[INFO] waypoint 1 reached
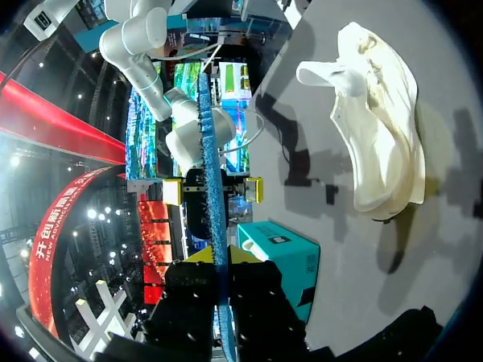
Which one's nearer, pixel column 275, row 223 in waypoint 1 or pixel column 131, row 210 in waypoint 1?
pixel column 275, row 223 in waypoint 1
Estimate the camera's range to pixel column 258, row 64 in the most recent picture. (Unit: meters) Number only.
2.39
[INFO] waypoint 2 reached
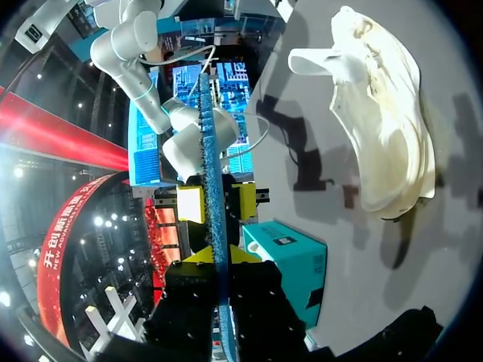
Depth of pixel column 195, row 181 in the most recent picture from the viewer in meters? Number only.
0.20
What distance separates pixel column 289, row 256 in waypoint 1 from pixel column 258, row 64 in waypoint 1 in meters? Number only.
2.95
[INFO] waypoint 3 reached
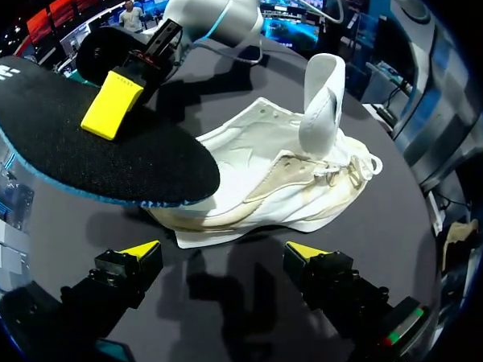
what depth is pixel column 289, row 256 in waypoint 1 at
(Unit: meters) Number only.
0.36
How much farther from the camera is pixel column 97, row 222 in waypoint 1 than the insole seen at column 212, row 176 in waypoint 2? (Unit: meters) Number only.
3.63
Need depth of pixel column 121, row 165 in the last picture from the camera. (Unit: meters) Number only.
0.07
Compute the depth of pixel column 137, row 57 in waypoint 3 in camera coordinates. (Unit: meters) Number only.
0.09
